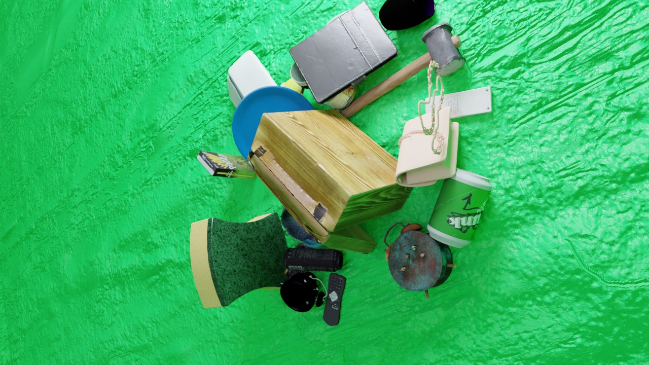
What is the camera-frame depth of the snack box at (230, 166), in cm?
124.1
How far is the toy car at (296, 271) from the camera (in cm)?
115.3
